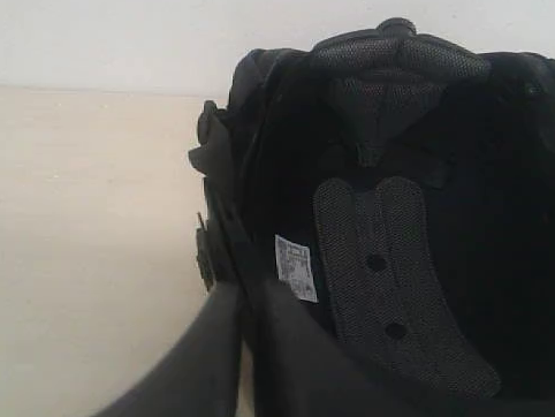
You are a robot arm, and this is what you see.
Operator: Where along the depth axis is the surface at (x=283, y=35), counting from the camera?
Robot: 64.1 centimeters
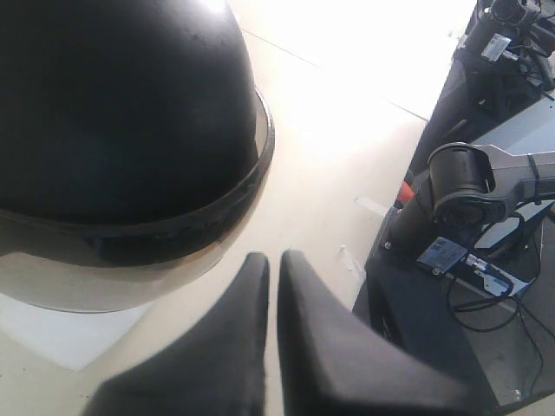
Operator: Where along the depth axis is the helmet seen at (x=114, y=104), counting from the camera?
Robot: 19.0 centimeters
